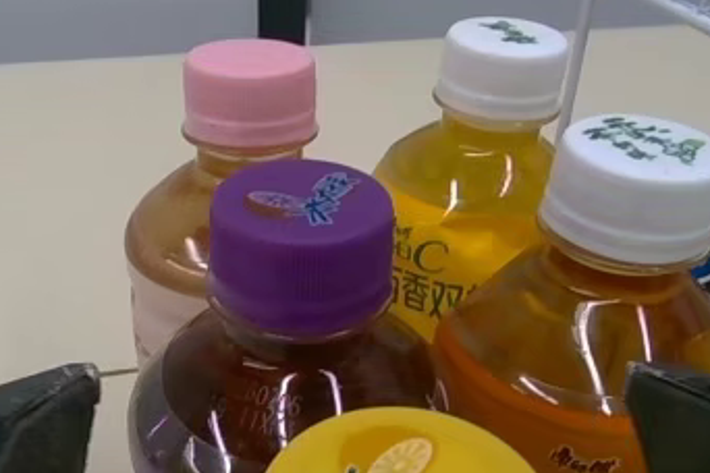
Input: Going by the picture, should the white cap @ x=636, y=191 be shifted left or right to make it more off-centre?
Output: Right
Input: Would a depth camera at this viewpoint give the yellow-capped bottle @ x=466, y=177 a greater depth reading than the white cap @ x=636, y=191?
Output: Yes
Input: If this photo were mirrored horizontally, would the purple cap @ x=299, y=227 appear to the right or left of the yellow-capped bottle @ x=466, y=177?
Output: Right
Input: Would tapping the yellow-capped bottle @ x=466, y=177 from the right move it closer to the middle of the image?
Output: Yes
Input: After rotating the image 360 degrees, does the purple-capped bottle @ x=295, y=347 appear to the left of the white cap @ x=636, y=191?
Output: Yes
